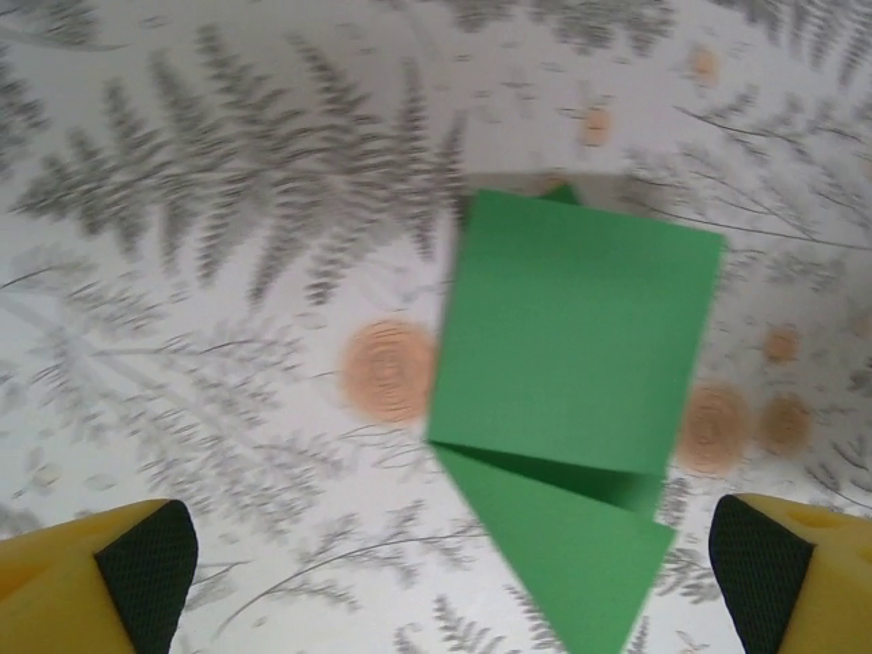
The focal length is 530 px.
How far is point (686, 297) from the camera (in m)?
0.201
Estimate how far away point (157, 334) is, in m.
0.185
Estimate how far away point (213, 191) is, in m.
0.188
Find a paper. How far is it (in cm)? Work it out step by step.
Location: (579, 305)
Opposite edges: (530, 592), (595, 212)
Apparent span = √((595 - 530)² + (592 - 212)²) = 386 px
True span ≈ 15.2 cm
Distance = focal length · true span / apparent span = 530 · 15.2 / 386 = 20.9 cm
